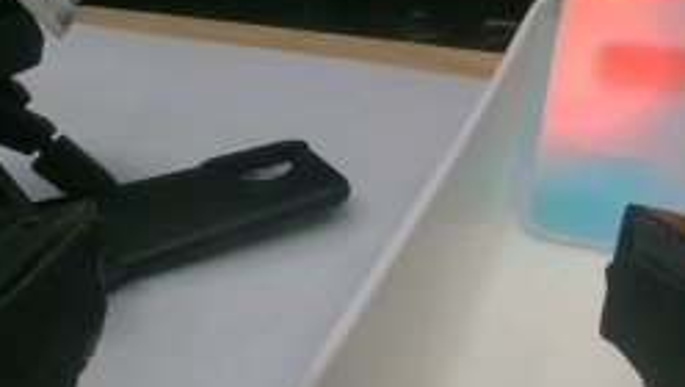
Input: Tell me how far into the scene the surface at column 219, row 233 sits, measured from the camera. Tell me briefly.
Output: I'd say 0.284 metres.
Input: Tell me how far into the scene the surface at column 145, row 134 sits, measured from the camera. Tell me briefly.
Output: I'd say 0.388 metres.
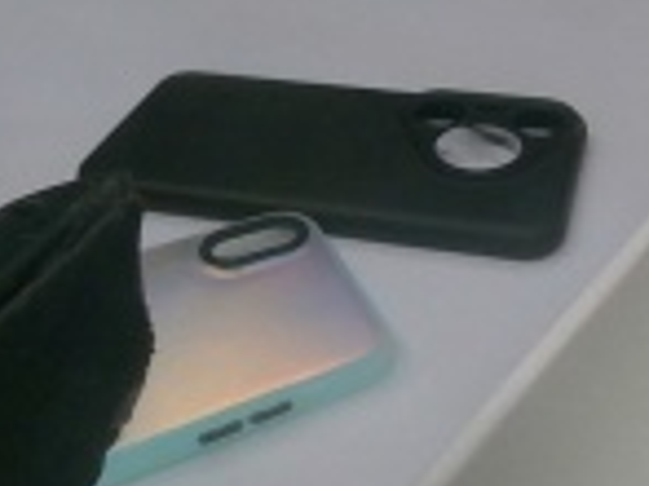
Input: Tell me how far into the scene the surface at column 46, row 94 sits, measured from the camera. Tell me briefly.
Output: I'd say 0.397 metres.
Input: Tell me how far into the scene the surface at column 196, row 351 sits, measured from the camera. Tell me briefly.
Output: I'd say 0.269 metres.
